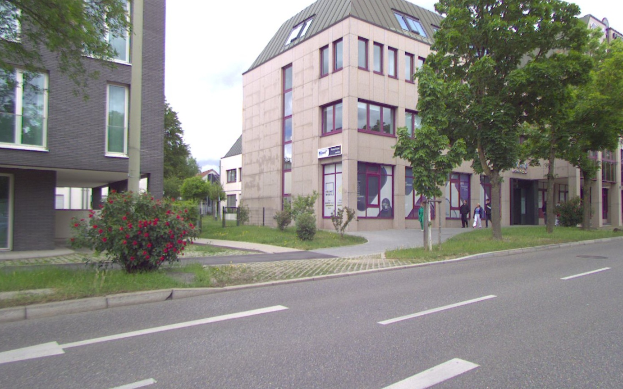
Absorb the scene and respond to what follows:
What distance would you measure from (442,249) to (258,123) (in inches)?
798

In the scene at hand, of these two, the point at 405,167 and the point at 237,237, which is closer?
the point at 237,237

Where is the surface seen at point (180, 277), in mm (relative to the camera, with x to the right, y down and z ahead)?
(-2379, 1452, 8094)

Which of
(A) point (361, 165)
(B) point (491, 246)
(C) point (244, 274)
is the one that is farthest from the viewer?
(A) point (361, 165)

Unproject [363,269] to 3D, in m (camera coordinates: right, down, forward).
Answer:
(1.16, 1.63, 10.08)

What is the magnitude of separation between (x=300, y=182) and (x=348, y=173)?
4401mm

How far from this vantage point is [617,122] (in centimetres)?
2323

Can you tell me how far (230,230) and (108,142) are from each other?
9.14 meters

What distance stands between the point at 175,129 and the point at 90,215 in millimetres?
52965

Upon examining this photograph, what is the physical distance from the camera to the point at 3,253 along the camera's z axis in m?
14.7

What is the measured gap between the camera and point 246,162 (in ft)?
108

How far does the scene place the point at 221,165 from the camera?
61.6 meters

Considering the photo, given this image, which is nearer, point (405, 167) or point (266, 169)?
point (405, 167)

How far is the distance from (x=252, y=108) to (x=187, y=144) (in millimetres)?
32089

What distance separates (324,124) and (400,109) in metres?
5.18

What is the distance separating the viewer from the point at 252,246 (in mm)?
17422

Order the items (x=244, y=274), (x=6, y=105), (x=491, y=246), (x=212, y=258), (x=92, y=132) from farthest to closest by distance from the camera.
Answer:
1. (x=6, y=105)
2. (x=92, y=132)
3. (x=491, y=246)
4. (x=212, y=258)
5. (x=244, y=274)

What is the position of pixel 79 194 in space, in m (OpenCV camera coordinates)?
(-20.20, 0.01, 38.62)

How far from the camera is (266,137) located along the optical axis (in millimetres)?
30480

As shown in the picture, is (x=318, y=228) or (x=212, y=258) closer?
(x=212, y=258)

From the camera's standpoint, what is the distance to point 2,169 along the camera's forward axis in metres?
15.6

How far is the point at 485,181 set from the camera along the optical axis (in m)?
31.4

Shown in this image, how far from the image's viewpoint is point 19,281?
23.8 feet
